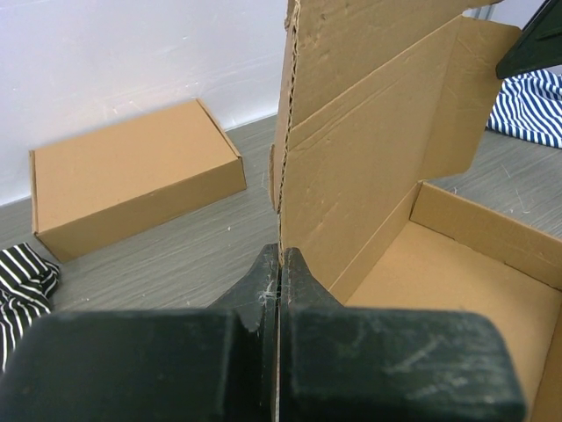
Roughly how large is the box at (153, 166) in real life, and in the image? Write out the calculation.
Real span ~ 26.0 cm
Endpoints: (33, 212), (228, 139)
Span in pixels = sqrt((228 - 33)**2 + (212 - 139)**2) = 208 px
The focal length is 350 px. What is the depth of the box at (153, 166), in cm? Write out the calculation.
Depth = focal length * real span / span in pixels = 350 * 26.0 / 208 = 43.8 cm
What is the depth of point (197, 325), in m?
0.034
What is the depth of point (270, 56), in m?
0.582
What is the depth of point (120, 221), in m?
0.432
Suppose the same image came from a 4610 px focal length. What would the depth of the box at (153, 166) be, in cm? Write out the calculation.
Depth = focal length * real span / span in pixels = 4610 * 26.0 / 208 = 576.2 cm
